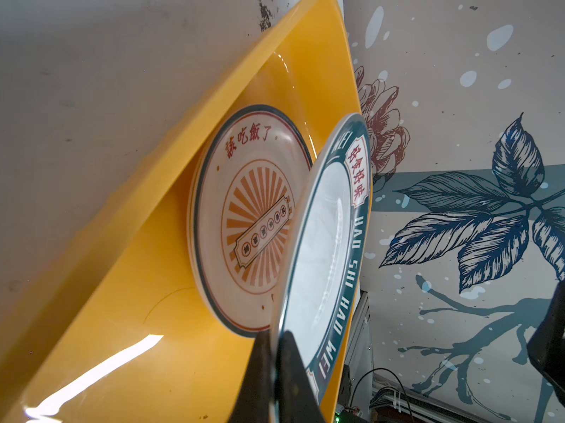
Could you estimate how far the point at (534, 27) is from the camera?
37.4 cm
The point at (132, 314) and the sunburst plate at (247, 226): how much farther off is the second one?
6.3 cm
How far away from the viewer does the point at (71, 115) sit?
10.8 cm
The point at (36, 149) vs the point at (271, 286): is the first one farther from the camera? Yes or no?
no
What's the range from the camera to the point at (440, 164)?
48.6 cm
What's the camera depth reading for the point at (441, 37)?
43.2 cm
